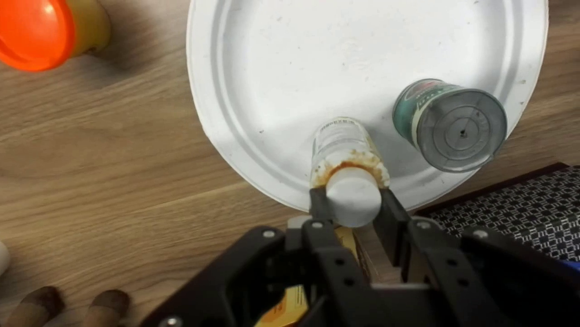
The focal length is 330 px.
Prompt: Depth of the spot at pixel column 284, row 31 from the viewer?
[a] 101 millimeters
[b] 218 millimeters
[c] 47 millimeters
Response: [b] 218 millimeters

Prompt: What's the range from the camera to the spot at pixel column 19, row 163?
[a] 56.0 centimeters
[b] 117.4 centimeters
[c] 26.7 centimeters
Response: [c] 26.7 centimeters

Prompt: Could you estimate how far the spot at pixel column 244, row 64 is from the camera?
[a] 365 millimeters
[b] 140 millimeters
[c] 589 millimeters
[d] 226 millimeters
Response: [d] 226 millimeters

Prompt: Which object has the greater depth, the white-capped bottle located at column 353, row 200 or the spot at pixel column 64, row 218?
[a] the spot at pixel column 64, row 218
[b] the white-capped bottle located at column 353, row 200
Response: [a] the spot at pixel column 64, row 218

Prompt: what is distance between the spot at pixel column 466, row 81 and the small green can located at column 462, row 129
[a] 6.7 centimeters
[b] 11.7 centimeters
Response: [a] 6.7 centimeters

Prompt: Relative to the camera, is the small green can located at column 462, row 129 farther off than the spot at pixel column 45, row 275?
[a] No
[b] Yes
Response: [a] No

